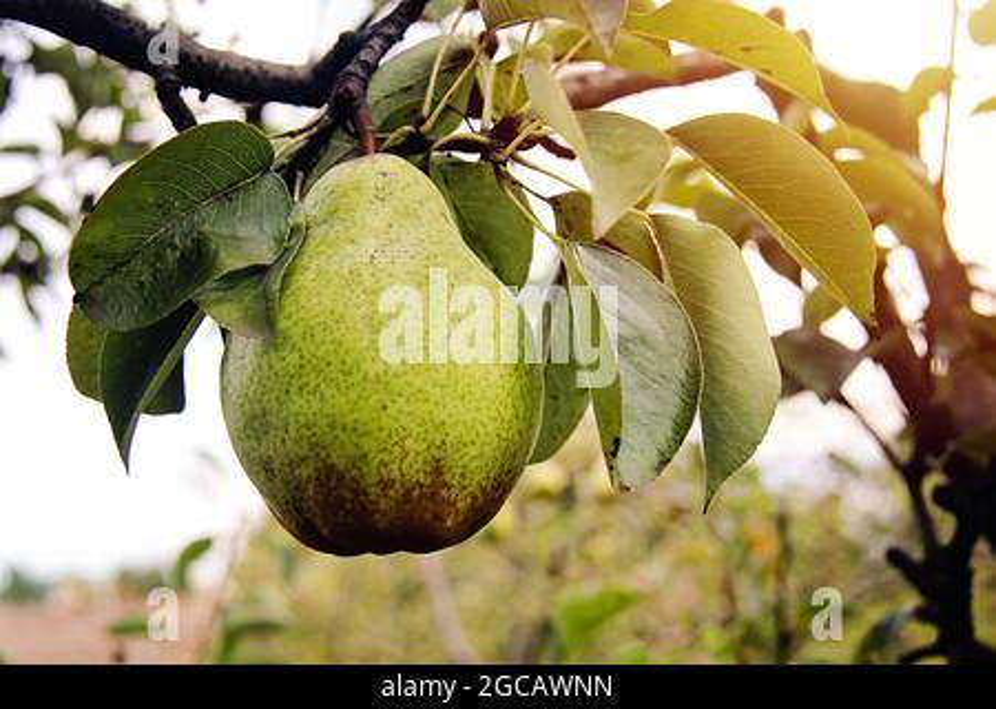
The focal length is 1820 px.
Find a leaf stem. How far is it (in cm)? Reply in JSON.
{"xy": [452, 91], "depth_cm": 49.8}
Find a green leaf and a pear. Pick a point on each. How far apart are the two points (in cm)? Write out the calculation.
Green leaf: at (724, 342), depth ≈ 48.2 cm
Pear: at (372, 399), depth ≈ 44.3 cm
Gap across the image ≈ 9.2 cm
Depth gap = 48.2 − 44.3 = 3.9 cm
Distance = √(gap across the image² + depth gap²) = √(9.2² + 3.9²) = 10.0 cm
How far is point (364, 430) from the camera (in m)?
0.443
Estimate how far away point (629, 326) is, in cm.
45.6
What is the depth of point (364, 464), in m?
0.442
